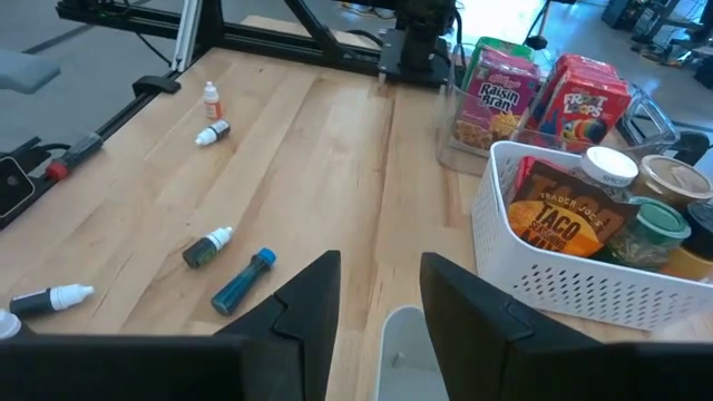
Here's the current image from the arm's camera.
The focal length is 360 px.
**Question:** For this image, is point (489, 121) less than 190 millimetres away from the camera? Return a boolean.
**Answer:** False

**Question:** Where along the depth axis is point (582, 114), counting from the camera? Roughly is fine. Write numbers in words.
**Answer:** Four hundred thirty-five millimetres

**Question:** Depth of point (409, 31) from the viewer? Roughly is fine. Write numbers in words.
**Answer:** Five hundred ninety-eight millimetres

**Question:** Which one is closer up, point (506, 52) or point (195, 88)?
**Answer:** Point (506, 52)

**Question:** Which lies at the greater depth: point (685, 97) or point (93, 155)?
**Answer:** Point (685, 97)

